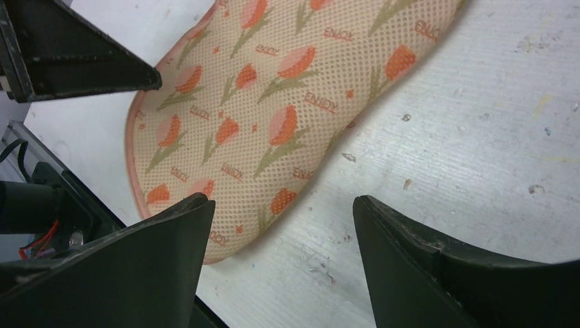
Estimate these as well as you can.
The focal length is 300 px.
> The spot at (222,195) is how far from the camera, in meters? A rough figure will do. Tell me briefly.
Around 0.21 m.
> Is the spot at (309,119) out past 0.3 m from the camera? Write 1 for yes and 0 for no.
0
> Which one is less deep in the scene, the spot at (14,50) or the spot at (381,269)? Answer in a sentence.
The spot at (381,269) is closer.
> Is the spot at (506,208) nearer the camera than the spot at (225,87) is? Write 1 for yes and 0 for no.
1
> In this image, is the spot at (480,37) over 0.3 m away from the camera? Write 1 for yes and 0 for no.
0
